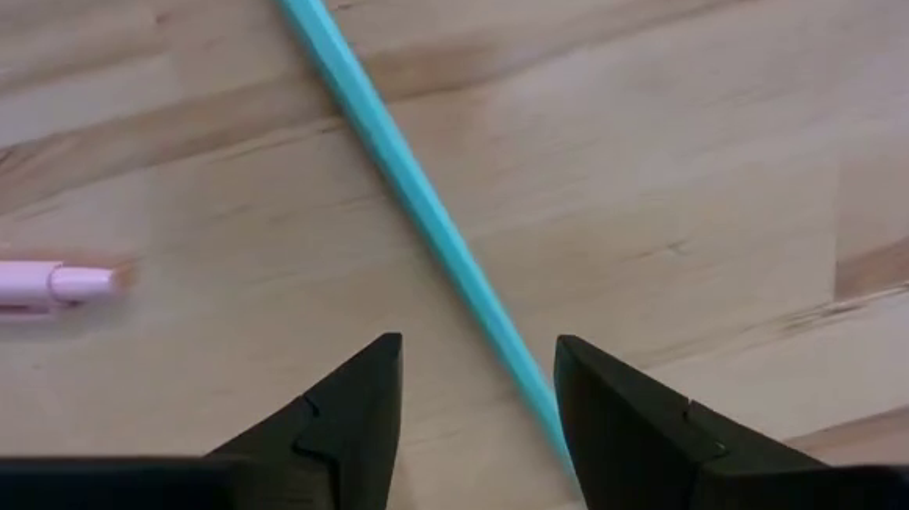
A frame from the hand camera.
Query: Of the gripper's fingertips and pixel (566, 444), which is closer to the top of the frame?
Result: the gripper's fingertips
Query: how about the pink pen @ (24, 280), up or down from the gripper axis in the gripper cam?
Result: up
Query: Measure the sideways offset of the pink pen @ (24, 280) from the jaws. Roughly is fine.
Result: left by 96 mm
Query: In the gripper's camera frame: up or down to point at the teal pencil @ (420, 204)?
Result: up
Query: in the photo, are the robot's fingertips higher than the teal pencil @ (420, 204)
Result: no
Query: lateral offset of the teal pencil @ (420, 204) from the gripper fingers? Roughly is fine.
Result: left by 15 mm
